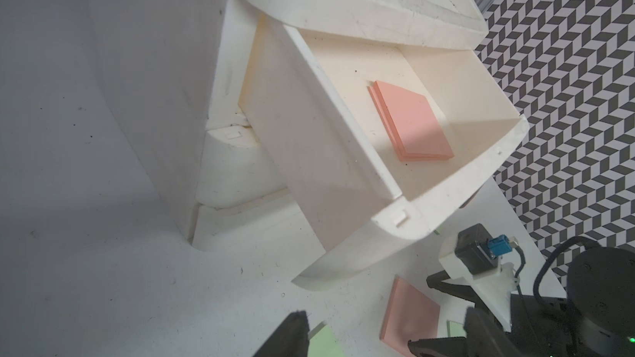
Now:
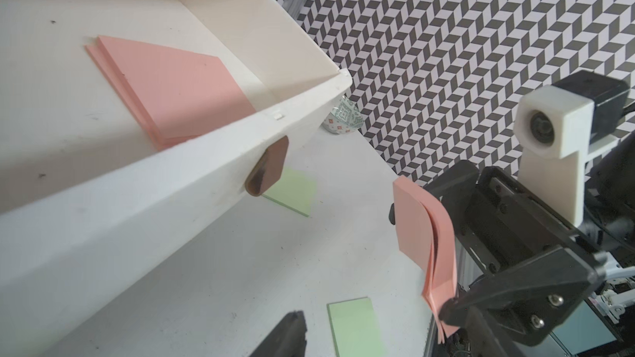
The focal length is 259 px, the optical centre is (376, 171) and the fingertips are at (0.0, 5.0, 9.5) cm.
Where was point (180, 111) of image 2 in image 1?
[412, 135]
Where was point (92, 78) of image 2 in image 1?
[370, 108]
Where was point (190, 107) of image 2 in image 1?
[416, 133]
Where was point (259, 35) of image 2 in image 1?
[455, 82]
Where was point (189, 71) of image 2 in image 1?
[414, 106]
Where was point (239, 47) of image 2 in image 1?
[438, 90]
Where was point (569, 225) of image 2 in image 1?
out of view
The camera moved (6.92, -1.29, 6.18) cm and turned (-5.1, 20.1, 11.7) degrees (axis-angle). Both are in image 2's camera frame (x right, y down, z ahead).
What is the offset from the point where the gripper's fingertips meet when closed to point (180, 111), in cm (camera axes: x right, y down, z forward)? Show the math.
In image 1: (412, 135)
Lens distortion: small
Corrected for the turn = (412, 135) rotated by (5.1, -20.1, -11.7) degrees = (310, 113)
Disparity in x = 310 − 180 = 130 px
Pixels from centre = 310 − 376 = -66 px
Depth = (focal length × move right − pixels from centre × move ahead) ÷ disparity = (259 × 6.92 − (-66) × 6.18) ÷ 130 = (1792.28 − (-407.88)) ÷ 130 = 2200.16 ÷ 130 = 16.9 cm
Right of the camera ≈ -12.9 cm
Down from the camera ≈ -3.7 cm
From the fingertips = (right, down, depth) − fingertips = (-12.9, -3.7, 16.9) − (0.0, 5.0, 9.5) = (-12.9, -8.7, 7.4) cm
Would closing now pinch that exact spot? no
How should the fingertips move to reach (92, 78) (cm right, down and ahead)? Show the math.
In image 1: (370, 108)
Lens distortion: small
Corrected for the turn = (370, 108) rotated by (5.1, -20.1, -11.7) degrees = (256, 89)
Disparity in x = 256 − 92 = 164 px
Pixels from centre = 256 − 376 = -120 px
Depth = (focal length × move right − pixels from centre × move ahead) ÷ disparity = (259 × 6.92 − (-120) × 6.18) ÷ 164 = (1792.28 − (-741.6)) ÷ 164 = 2533.88 ÷ 164 = 15.5 cm
Right of the camera ≈ -17.1 cm
Down from the camera ≈ -5.2 cm
From the fingertips = (right, down, depth) − fingertips = (-17.1, -5.2, 15.5) − (0.0, 5.0, 9.5) = (-17.1, -10.2, 6.0) cm
Would closing now pinch that exact spot? no
